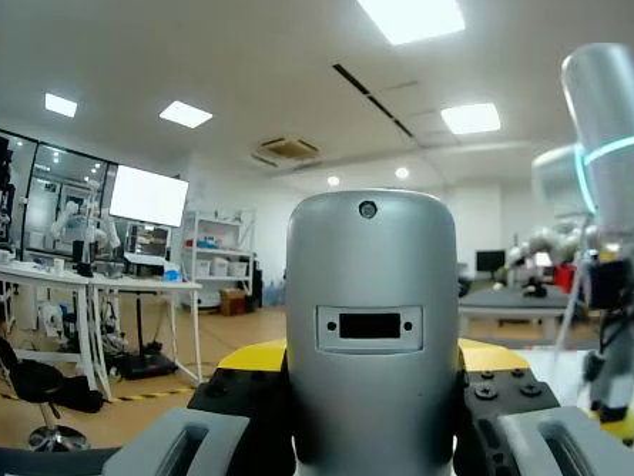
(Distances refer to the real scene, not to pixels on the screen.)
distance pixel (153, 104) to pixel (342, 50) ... 2.54 metres
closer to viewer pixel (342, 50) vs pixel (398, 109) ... pixel (342, 50)
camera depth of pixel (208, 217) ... 4.62 metres
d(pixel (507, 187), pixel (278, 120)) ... 3.79 metres
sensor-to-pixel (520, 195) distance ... 4.13 metres
